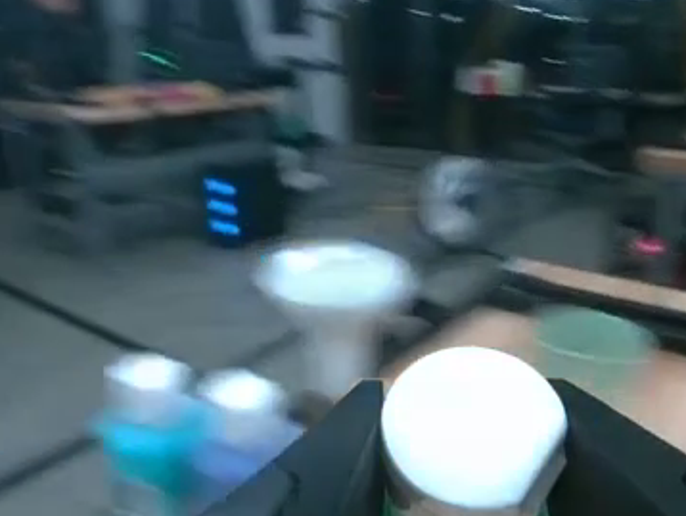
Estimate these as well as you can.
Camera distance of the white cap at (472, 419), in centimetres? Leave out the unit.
9
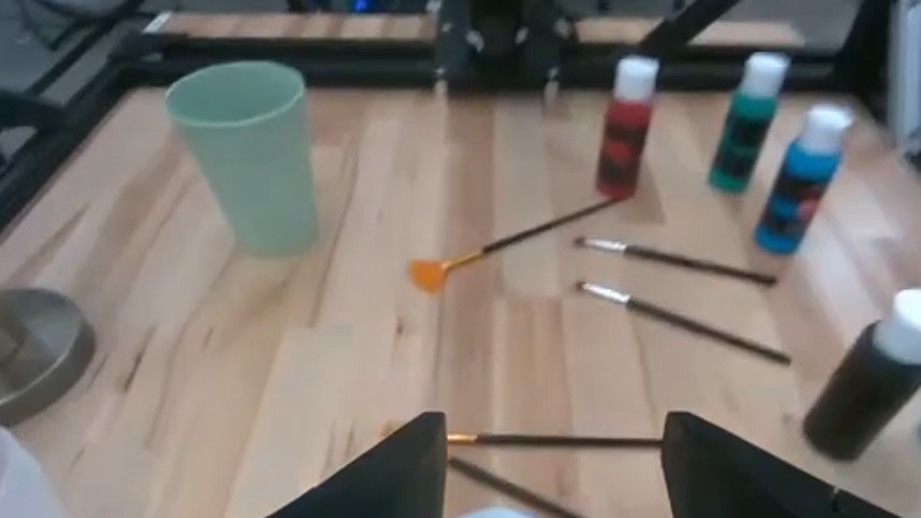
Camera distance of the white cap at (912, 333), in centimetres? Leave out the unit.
26
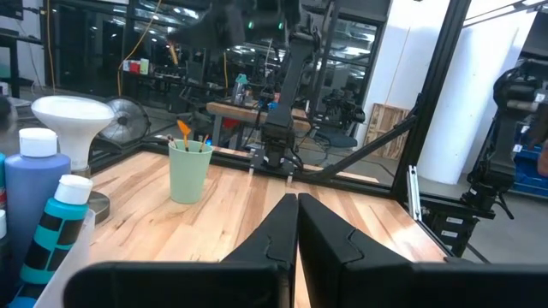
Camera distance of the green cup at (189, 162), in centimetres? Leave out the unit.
49
